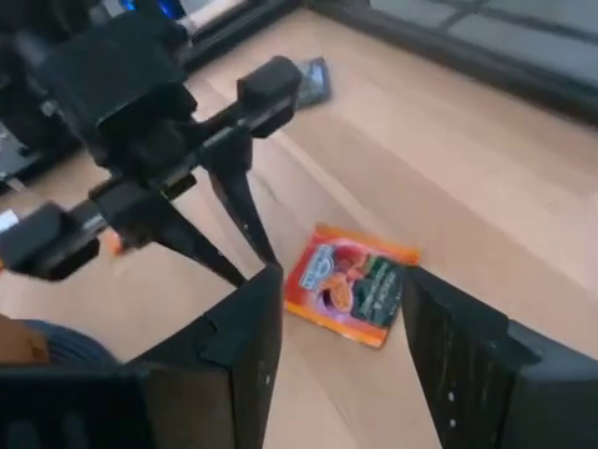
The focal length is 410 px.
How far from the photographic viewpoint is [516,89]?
0.305m

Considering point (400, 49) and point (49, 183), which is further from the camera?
point (49, 183)

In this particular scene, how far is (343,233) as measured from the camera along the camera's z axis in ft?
0.921

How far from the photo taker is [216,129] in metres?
0.219

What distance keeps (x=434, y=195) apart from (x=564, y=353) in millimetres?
225

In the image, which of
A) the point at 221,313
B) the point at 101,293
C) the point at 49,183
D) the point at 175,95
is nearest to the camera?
the point at 221,313

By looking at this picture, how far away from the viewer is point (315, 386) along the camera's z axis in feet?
0.735

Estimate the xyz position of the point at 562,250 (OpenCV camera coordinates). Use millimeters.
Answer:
(149, 14, 224)

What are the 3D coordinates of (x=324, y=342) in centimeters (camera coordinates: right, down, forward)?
(1.5, 6.9, 23.7)

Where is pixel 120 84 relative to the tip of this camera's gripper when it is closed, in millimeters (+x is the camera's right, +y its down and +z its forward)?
(-89, -78, 64)

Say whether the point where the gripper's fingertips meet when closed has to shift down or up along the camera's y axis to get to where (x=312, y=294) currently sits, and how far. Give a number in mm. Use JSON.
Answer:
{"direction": "down", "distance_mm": 26}

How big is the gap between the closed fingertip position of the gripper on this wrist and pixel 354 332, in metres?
0.134

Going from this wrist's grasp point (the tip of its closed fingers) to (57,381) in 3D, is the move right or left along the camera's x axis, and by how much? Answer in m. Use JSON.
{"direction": "left", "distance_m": 0.034}

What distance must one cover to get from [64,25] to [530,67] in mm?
309

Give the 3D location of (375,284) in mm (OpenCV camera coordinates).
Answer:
(47, 37, 248)

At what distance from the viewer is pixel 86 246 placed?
8.66 inches

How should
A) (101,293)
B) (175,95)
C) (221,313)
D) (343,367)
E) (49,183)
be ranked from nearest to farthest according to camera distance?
(221,313)
(175,95)
(343,367)
(101,293)
(49,183)

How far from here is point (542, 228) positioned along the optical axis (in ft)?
0.772

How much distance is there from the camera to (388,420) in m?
0.201

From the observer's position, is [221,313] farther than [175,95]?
No

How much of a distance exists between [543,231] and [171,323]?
0.248 meters

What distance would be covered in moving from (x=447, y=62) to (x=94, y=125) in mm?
301

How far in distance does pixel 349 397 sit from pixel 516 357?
170 mm

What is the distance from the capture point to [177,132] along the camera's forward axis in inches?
8.38

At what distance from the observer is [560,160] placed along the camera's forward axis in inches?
10.22

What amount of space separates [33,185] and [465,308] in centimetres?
53.0

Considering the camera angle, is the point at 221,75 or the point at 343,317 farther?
the point at 221,75
